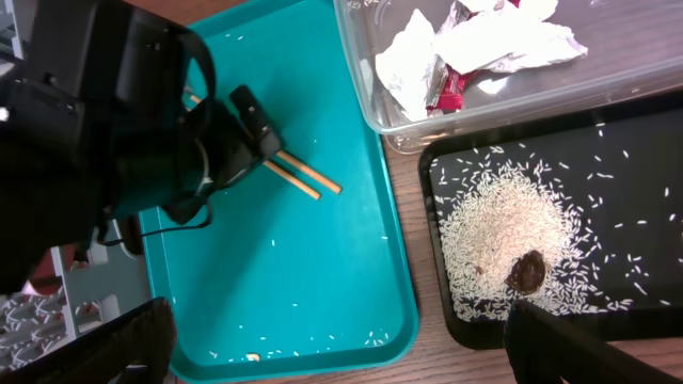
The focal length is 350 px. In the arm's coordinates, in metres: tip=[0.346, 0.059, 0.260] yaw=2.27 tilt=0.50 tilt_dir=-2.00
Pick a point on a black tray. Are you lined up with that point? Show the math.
Black tray: at (644, 121)
Going straight down, the gripper lands at: (398, 232)
Gap right in the picture: about 0.212 m
Gap up in the picture: about 0.101 m
Picture right, in the arm's axes = (cos(yaw), sin(yaw)) = (cos(2.27), sin(2.27)) = (-0.644, 0.765)
Picture up, in the arm's axes = (-sin(yaw), cos(yaw)) = (-0.765, -0.644)
Move = gap right * picture right + gap up * picture up = 0.212 * (-0.644, 0.765) + 0.101 * (-0.765, -0.644) = (-0.214, 0.097) m
Goal = tip + move = (0.346, 0.059) + (-0.214, 0.097) = (0.132, 0.156) m
Distance to move = sqrt((-0.214)^2 + 0.097^2) = 0.235 m
Lined up (within 0.02 m)? 0.235 >= 0.02, so no
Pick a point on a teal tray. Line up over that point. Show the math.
Teal tray: at (290, 275)
Going straight down, the gripper lands at: (398, 232)
Gap right in the picture: about -0.118 m
Gap up in the picture: about -0.052 m
Picture right, in the arm's axes = (cos(yaw), sin(yaw)) = (cos(2.27), sin(2.27)) = (-0.644, 0.765)
Picture up, in the arm's axes = (-sin(yaw), cos(yaw)) = (-0.765, -0.644)
Move = gap right * picture right + gap up * picture up = -0.118 * (-0.644, 0.765) + (-0.052) * (-0.765, -0.644) = (0.116, -0.057) m
Goal = tip + move = (0.346, 0.059) + (0.116, -0.057) = (0.462, 0.002) m
Distance to move = sqrt(0.116^2 + (-0.057)^2) = 0.129 m
Lined up before the move (within 0.02 m)? 0.129 >= 0.02, so no
